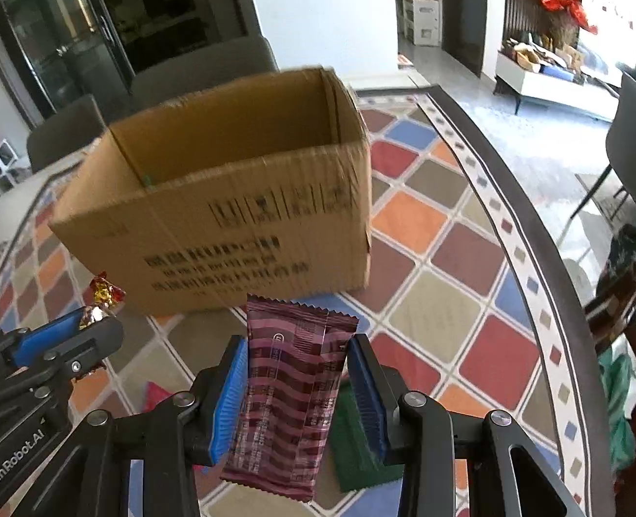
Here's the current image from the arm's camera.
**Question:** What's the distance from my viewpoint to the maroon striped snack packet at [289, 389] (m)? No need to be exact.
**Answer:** 0.12 meters

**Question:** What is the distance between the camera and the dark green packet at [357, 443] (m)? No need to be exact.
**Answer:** 0.19 meters

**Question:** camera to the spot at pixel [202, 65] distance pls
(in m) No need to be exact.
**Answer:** 0.55 meters

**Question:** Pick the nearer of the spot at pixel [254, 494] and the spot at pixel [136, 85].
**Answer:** the spot at pixel [254, 494]

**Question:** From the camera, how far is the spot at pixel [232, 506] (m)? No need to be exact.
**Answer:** 0.17 meters

